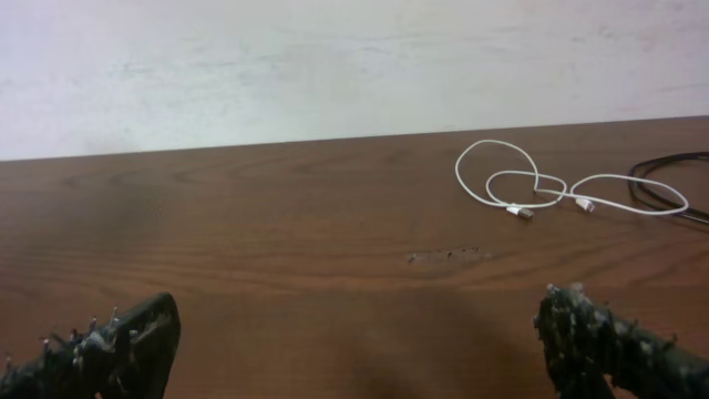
In this photo, of pixel 402,350 and pixel 672,195, the more distant one is pixel 672,195.
The distance from the camera to pixel 509,370 is 0.249m.
From the lens, pixel 565,41 is about 0.519m away.
A string stretched from pixel 672,195 to pixel 402,350 would measure 0.363m.
